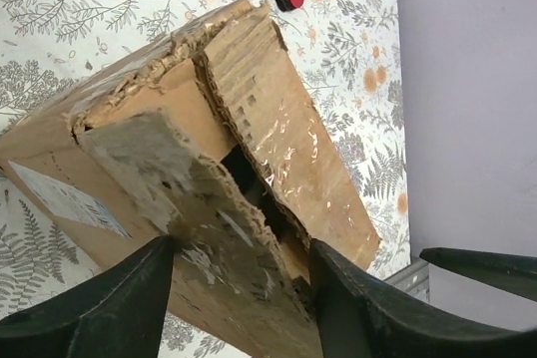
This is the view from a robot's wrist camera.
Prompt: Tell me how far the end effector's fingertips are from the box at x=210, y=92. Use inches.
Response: Something like 2.5 inches.

